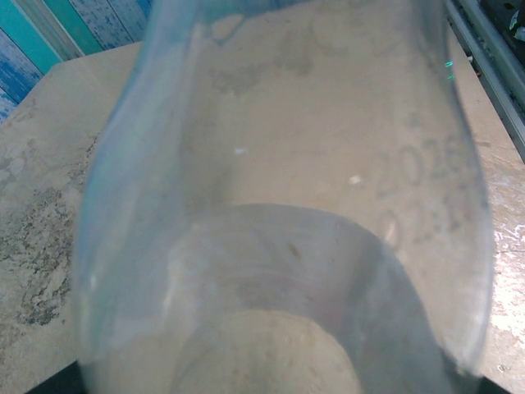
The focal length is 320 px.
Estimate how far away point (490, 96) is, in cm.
28.7
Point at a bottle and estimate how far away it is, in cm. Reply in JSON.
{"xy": [257, 172], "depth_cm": 31.2}
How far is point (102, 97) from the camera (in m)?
0.51
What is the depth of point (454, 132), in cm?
27.4
